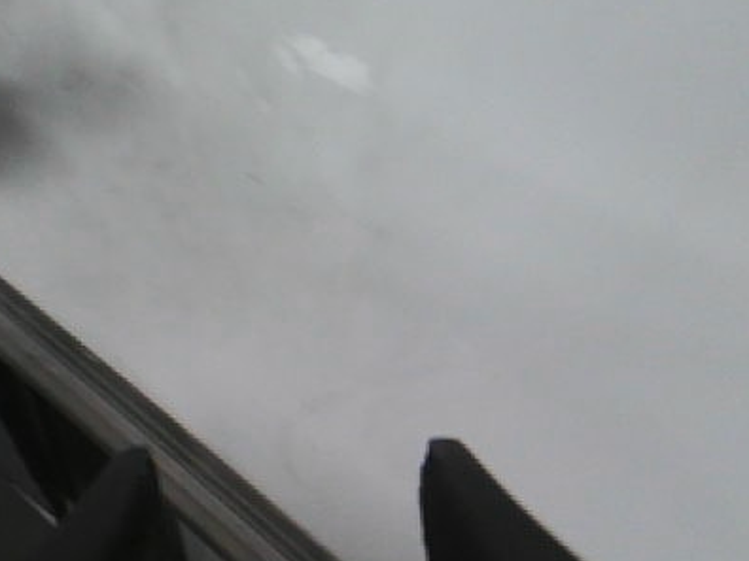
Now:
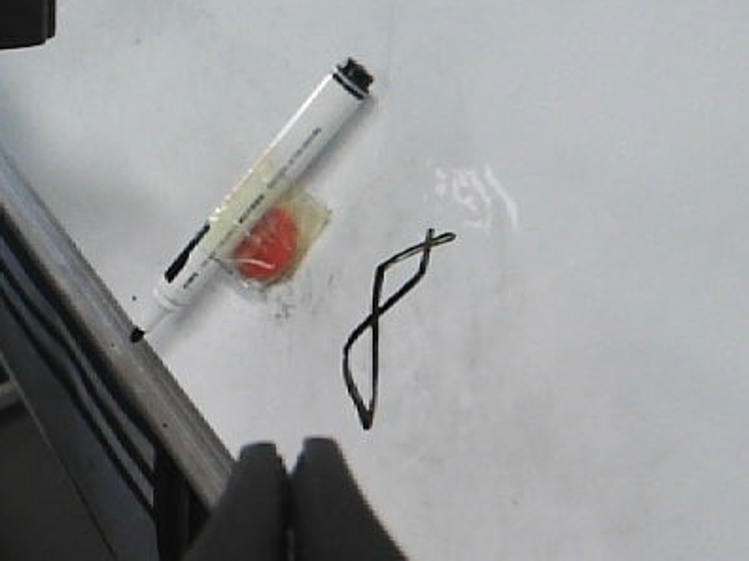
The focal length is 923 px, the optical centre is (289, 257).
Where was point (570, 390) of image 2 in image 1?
[272, 13]
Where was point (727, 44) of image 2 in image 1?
out of view
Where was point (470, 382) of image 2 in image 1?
[171, 49]
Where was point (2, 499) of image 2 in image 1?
out of view
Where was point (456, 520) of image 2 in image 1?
[191, 209]
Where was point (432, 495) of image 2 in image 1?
[161, 193]
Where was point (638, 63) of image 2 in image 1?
out of view
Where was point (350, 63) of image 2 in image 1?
out of view
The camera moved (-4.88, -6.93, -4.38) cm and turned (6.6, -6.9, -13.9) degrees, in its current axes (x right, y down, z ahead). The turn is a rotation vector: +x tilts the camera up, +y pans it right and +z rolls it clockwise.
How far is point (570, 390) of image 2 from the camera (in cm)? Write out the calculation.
In image 1: (272, 13)
Lens distortion: small
Without the rotation = (272, 13) rotated by (-6.6, 6.9, 13.9) degrees = (427, 138)
Parallax in y = 138 - 390 = -252 px
Pixels from centre = 138 - 257 = -119 px
Depth = (focal length * move down - pixels from centre * move ahead) / parallax = (923 * (-6.93) - (-119) * (-4.38)) / (-252) = (-6396.39 - 521.22) / (-252) = -6917.61 / (-252) = 27.5 cm
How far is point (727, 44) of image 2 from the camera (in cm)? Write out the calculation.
In image 1: out of view, so can't triangulate
Depth by eye ~ 27.2 cm
